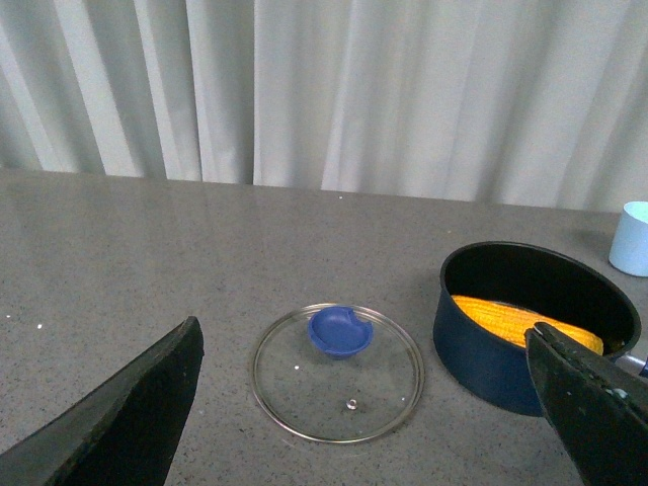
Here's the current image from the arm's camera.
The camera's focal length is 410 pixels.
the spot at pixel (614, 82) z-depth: 24 inches.
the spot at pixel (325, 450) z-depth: 13 inches.
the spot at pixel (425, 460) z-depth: 13 inches.
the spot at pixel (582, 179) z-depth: 28 inches.
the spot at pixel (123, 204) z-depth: 28 inches.
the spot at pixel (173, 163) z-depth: 30 inches.
